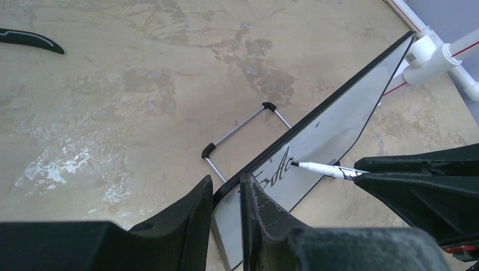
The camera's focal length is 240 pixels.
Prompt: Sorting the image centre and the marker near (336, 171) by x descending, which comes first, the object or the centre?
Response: the object

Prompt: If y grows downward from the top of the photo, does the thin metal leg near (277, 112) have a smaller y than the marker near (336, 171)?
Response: yes

